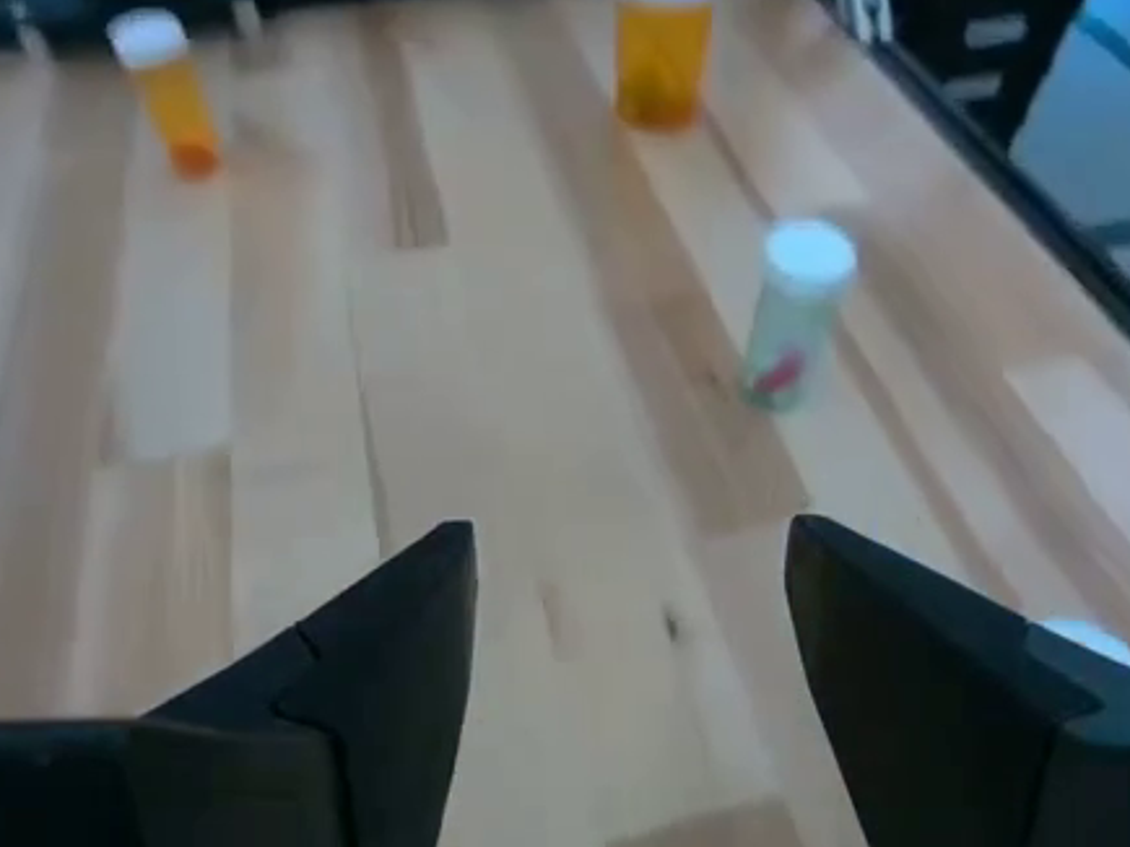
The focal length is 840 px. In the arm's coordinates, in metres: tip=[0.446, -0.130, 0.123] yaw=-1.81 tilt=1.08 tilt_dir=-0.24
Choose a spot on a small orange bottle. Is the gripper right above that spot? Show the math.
Small orange bottle: pixel (144, 35)
Spot straight below the gripper: (600, 834)
Error right in the image: about -0.170 m
Error up in the image: about 0.268 m
Image right, in the arm's axes = (cos(yaw), sin(yaw)) = (cos(-1.81), sin(-1.81)) = (-0.237, -0.972)
Image up, in the arm's axes = (-sin(yaw), cos(yaw)) = (0.972, -0.237)
Move = error right * image right + error up * image up = -0.170 * (-0.237, -0.972) + 0.268 * (0.972, -0.237) = (0.301, 0.102) m
Goal = tip + move = (0.446, -0.130) + (0.301, 0.102) = (0.747, -0.028) m
Distance to move = sqrt(0.301^2 + 0.102^2) = 0.318 m
Lined up (within 0.02 m)? 0.318 >= 0.02, so no
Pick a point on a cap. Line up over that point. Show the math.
Cap: pixel (809, 248)
Spot straight below the gripper: (600, 834)
Error right in the image: about 0.064 m
Error up in the image: about 0.139 m
Image right, in the arm's axes = (cos(yaw), sin(yaw)) = (cos(-1.81), sin(-1.81)) = (-0.237, -0.972)
Image up, in the arm's axes = (-sin(yaw), cos(yaw)) = (0.972, -0.237)
Move = error right * image right + error up * image up = 0.064 * (-0.237, -0.972) + 0.139 * (0.972, -0.237) = (0.120, -0.095) m
Goal = tip + move = (0.446, -0.130) + (0.120, -0.095) = (0.566, -0.225) m
Distance to move = sqrt(0.120^2 + (-0.095)^2) = 0.153 m
Lined up before the move (within 0.02 m)? 0.153 >= 0.02, so no
